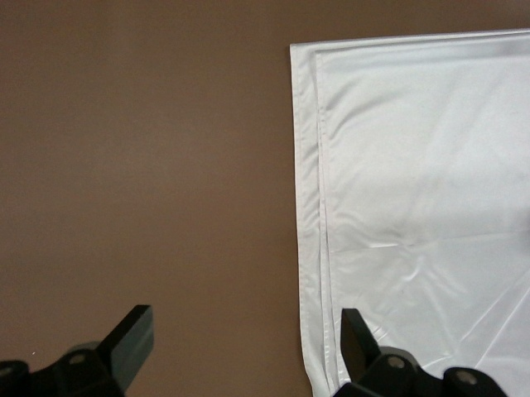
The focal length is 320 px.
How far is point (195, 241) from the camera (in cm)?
58.8
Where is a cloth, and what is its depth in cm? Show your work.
Location: (412, 130)
Opposite edges: (410, 36), (410, 351)
Span in the image = 351 - 36 = 315 px
True span ≈ 57.4 cm
Depth = focal length * true span / span in the image = 320 * 57.4 / 315 = 58.3 cm
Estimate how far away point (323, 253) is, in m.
0.588
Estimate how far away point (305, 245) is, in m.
0.587
